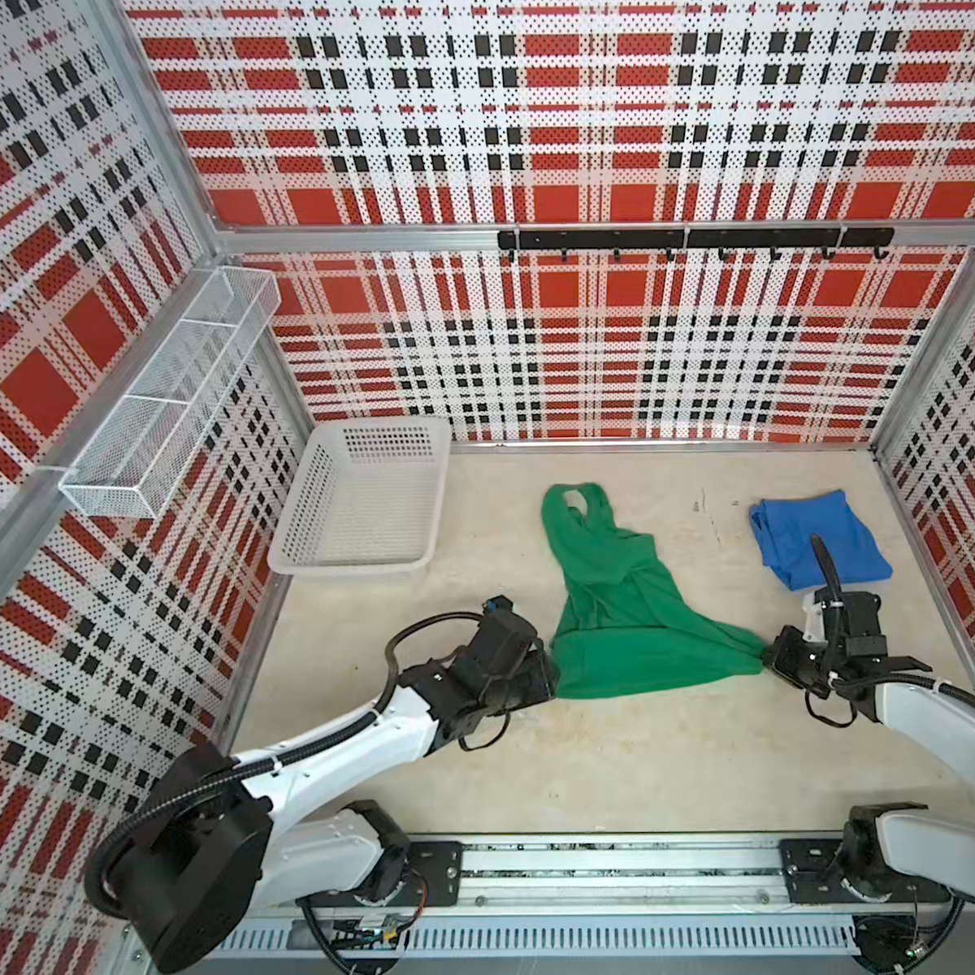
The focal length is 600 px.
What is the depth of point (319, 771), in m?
0.485
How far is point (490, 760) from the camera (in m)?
0.845
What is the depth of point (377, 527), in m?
1.100
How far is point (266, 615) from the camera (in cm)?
104.9
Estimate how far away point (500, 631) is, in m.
0.649
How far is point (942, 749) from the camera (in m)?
0.542
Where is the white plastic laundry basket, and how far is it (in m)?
(365, 497), 1.152 m
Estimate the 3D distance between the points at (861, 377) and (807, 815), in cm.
79.0
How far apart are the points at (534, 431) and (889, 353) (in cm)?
70.7
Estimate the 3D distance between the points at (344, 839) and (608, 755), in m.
0.380
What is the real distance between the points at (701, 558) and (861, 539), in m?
0.283
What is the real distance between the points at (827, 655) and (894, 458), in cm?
65.9
